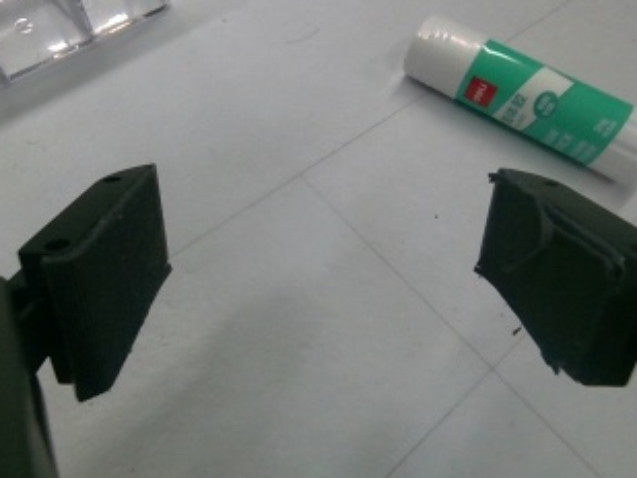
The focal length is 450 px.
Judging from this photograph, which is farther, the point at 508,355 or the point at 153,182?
the point at 508,355

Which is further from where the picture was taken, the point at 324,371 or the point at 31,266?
the point at 324,371

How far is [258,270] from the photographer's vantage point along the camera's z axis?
0.478 feet

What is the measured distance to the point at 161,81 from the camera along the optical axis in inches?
7.26

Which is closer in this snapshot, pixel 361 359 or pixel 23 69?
pixel 361 359

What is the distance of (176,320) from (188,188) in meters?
0.05

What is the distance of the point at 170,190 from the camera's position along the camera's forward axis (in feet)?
0.52

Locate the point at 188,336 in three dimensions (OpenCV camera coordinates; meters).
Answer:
(-0.039, 0.030, 0.133)

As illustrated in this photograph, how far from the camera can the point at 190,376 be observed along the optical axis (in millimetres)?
127

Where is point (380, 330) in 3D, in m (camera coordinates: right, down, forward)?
(0.019, 0.028, 0.139)

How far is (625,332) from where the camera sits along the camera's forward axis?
76mm

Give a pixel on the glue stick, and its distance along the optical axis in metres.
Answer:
(539, 99), 0.165 metres

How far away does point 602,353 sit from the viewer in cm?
7.8

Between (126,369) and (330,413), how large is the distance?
0.197 ft

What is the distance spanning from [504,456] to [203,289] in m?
0.10

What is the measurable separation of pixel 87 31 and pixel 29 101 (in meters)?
0.05

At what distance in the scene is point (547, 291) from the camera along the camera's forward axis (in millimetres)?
87

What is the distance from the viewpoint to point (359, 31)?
20.8cm
